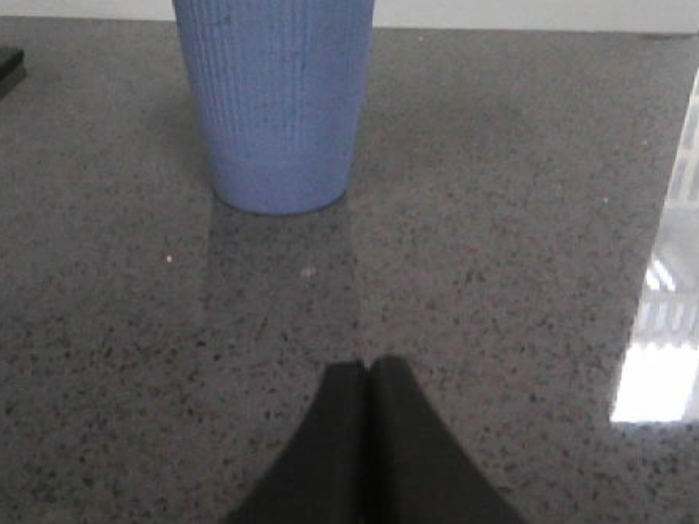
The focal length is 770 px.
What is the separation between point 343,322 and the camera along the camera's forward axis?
0.247 meters

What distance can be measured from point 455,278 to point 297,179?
72 millimetres

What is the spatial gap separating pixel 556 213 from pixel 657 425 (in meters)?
0.120

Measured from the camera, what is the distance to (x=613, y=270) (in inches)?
10.94

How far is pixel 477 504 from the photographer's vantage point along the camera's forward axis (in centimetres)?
7.3

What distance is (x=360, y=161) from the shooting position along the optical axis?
35.1 centimetres

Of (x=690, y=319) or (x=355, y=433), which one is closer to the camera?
(x=355, y=433)

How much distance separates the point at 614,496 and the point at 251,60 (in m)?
0.174

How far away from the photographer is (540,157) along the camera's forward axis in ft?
1.191

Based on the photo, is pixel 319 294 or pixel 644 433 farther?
pixel 319 294

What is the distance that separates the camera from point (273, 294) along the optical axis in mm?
259

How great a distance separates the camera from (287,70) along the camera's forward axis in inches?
10.35

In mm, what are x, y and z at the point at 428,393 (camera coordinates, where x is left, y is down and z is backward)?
(-22, 37, -220)

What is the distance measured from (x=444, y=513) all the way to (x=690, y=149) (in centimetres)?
35.3

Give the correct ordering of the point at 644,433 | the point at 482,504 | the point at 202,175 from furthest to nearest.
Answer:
the point at 202,175 → the point at 644,433 → the point at 482,504

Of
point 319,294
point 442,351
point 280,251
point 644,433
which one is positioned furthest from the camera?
point 280,251

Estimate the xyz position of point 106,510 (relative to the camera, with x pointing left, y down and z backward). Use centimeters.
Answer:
(5.5, 5.6, -18.4)

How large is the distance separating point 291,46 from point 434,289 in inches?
3.77

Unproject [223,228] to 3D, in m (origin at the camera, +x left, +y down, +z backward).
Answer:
(0.048, -0.013, -0.294)

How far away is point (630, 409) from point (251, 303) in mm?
119

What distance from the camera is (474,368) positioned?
0.230 meters

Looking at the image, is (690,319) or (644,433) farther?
(690,319)

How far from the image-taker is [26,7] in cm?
53.7
